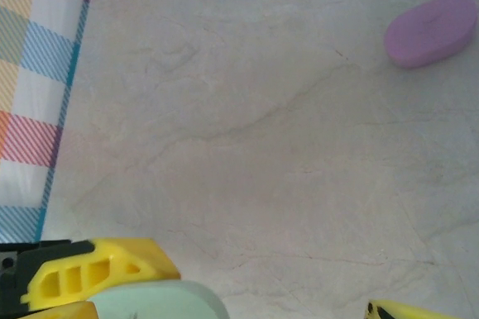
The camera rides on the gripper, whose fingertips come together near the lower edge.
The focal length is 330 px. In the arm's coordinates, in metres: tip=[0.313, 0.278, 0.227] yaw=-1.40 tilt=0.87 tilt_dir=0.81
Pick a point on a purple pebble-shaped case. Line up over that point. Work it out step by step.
Purple pebble-shaped case: at (430, 29)
Spot straight below the gripper: (382, 277)
Error right in the picture ≈ 0.058 m
Error up in the picture ≈ 0.181 m
Picture right, in the arm's axes = (cos(yaw), sin(yaw)) = (cos(-1.40), sin(-1.40)) = (0.170, -0.985)
Picture up, in the arm's axes = (-sin(yaw), cos(yaw)) = (0.985, 0.170)
Move = error right × picture right + error up × picture up = 0.058 × (0.170, -0.985) + 0.181 × (0.985, 0.170) = (0.188, -0.026) m
Goal = tip + move = (0.313, 0.278) + (0.188, -0.026) = (0.501, 0.252) m
Length of the move = √(0.188² + (-0.026)²) = 0.190 m
Lined up before the move (within 0.02 m)? 0.190 ≥ 0.02, so no
